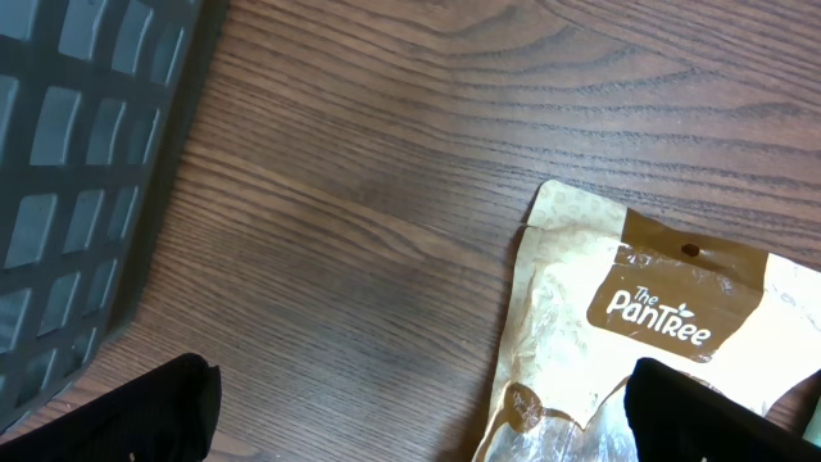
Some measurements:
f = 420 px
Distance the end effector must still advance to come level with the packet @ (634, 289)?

9.7 cm

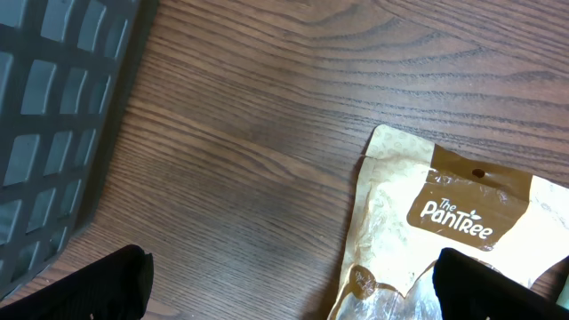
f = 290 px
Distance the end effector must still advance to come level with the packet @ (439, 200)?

9.7 cm

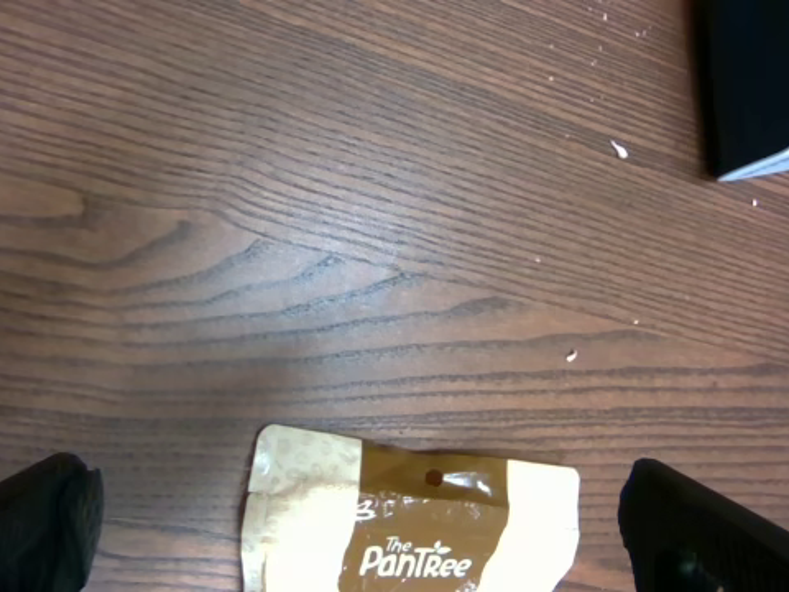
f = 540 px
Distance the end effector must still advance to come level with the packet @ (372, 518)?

8.3 cm

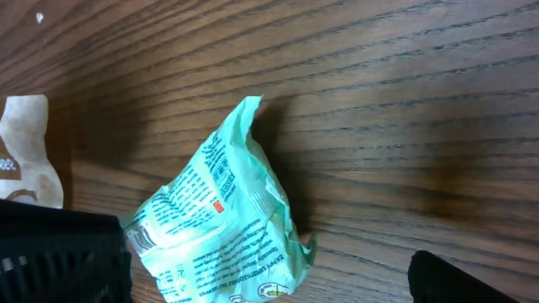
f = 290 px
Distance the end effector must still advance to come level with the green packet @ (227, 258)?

2.4 cm

